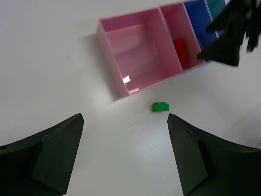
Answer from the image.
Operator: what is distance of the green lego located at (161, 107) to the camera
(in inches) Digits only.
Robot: 15.6
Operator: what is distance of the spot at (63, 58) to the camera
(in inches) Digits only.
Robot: 14.0
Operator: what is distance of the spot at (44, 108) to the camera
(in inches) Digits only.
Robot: 13.2
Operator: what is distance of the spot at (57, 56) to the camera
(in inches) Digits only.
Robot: 13.9
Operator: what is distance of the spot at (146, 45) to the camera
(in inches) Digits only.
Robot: 16.8
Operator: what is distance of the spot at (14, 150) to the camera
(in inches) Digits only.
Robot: 2.7
